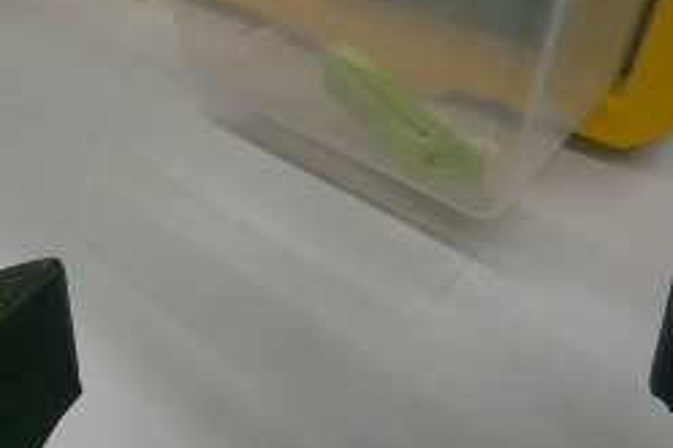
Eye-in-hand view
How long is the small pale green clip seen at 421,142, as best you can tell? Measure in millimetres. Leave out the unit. 47
